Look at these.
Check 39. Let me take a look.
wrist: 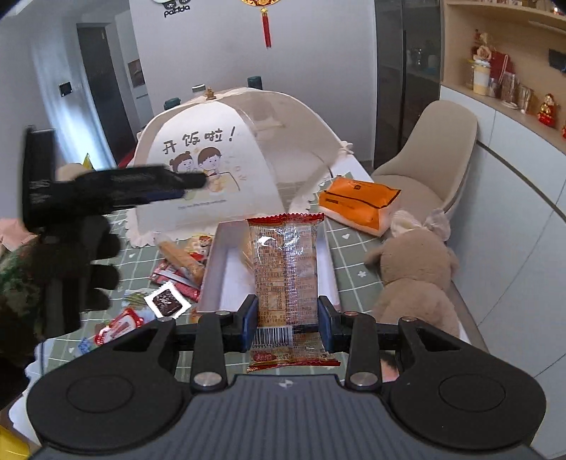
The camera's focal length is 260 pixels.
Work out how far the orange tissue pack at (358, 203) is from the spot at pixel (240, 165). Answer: 263 mm
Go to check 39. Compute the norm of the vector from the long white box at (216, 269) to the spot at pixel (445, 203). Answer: 1036 mm
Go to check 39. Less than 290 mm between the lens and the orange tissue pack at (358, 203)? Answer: No
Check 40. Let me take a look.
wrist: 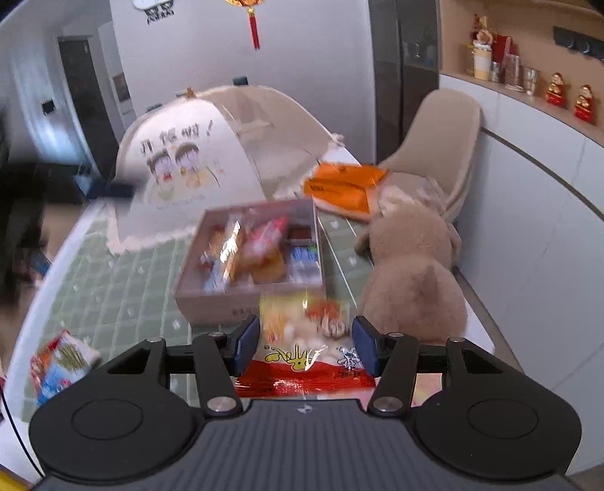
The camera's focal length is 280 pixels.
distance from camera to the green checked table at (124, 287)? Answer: 455 mm
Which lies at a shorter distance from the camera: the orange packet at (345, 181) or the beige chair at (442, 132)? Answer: The orange packet
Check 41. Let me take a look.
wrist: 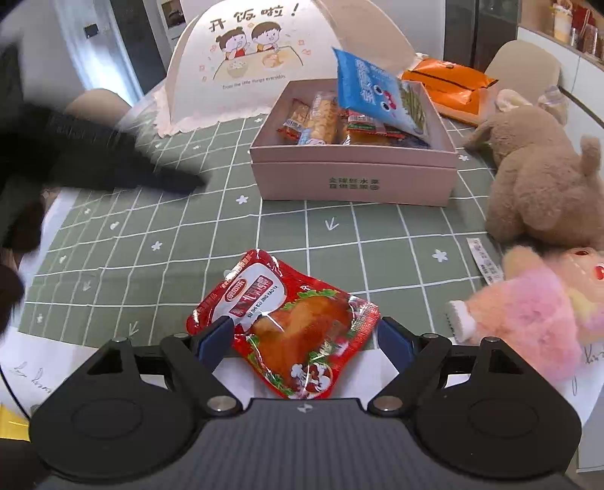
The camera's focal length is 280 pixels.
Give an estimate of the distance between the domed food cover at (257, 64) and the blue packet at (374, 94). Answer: 283 mm
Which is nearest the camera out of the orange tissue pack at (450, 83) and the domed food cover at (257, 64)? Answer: The orange tissue pack
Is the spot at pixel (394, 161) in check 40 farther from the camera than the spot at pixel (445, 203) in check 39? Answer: Yes
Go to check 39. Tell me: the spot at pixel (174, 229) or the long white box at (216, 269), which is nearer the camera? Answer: The long white box at (216, 269)
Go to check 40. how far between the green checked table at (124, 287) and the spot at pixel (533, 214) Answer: 1259 mm
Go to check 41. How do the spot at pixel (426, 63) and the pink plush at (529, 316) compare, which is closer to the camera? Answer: The pink plush at (529, 316)
